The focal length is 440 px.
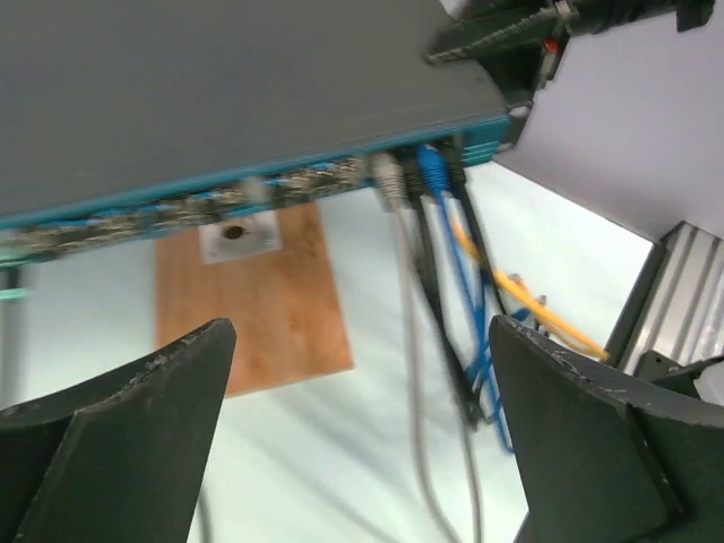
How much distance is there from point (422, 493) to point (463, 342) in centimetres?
17.2

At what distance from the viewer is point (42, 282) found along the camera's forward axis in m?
0.56

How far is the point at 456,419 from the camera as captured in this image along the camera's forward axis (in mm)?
487

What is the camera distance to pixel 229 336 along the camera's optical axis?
0.15 meters

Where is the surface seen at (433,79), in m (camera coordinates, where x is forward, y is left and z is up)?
(0.285, -0.044, 0.126)

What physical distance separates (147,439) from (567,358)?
96 mm

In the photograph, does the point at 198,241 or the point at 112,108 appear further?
the point at 198,241

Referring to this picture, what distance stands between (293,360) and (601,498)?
45.1 centimetres

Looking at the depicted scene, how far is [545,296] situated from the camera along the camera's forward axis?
553 mm

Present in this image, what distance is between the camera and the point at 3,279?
9.59 inches

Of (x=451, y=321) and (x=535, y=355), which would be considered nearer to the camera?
(x=535, y=355)

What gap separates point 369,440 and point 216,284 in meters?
0.26

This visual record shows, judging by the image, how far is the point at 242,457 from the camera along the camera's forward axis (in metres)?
0.47

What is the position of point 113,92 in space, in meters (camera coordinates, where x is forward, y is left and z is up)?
(0.276, 0.159, 0.116)

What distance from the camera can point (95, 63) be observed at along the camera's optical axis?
0.29 meters

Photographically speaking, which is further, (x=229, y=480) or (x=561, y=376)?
(x=229, y=480)

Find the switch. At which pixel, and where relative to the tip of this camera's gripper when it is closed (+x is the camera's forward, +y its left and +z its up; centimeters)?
[226, 79], offset (13.3, 8.8, 14.3)

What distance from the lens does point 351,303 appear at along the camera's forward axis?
549 mm
